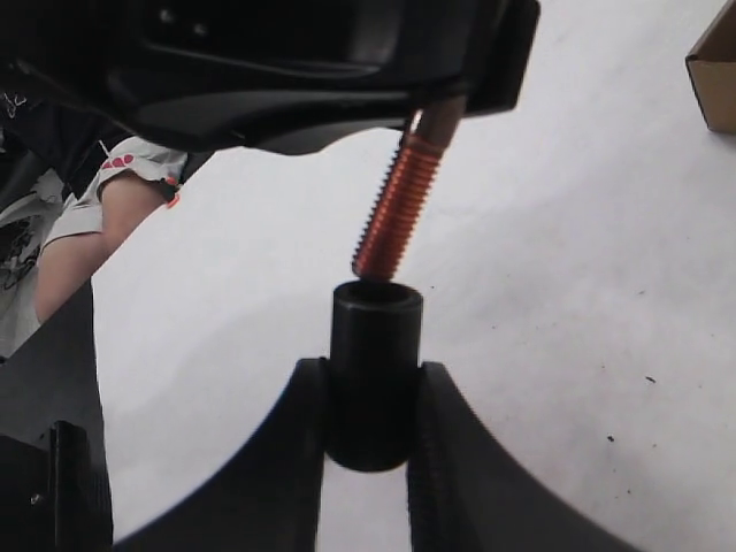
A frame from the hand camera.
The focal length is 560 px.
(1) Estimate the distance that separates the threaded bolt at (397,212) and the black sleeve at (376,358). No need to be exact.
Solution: 3 centimetres
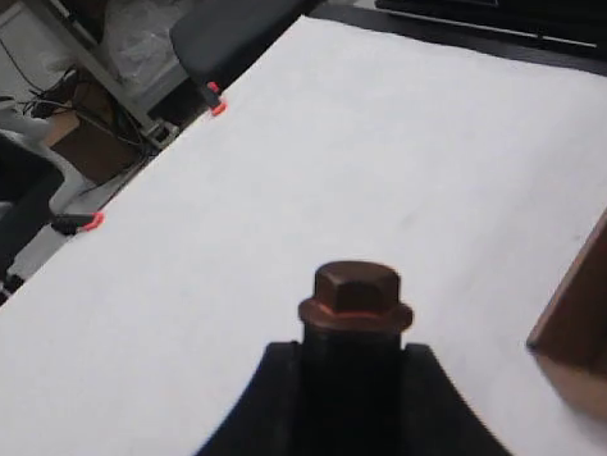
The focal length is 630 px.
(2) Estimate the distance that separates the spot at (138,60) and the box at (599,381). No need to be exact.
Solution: 234 centimetres
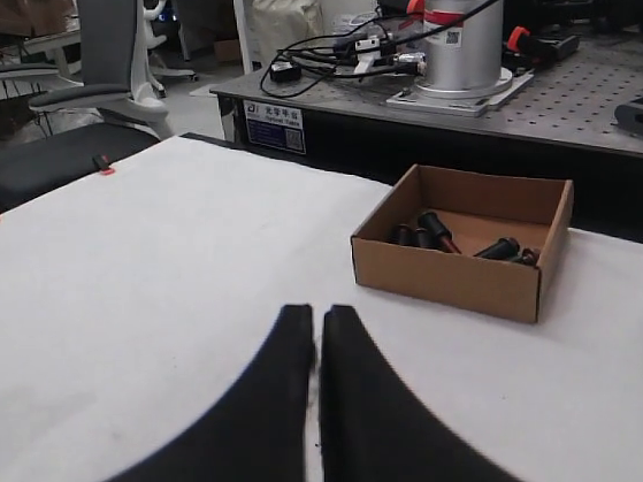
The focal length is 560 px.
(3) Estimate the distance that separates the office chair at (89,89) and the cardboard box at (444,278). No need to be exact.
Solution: 133 centimetres
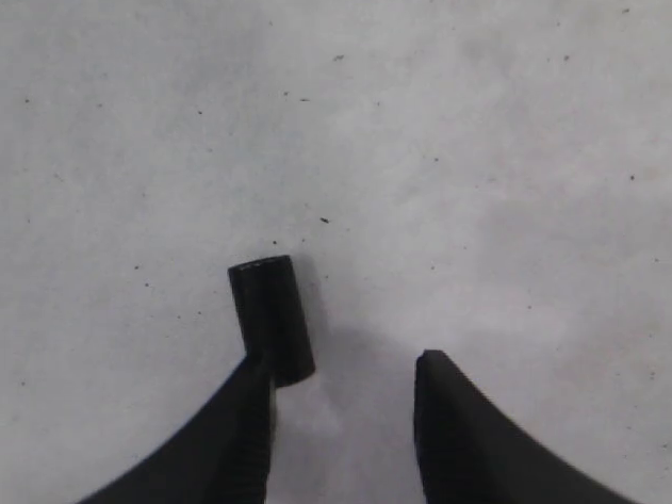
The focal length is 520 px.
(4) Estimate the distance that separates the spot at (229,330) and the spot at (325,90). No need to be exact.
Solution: 8 centimetres
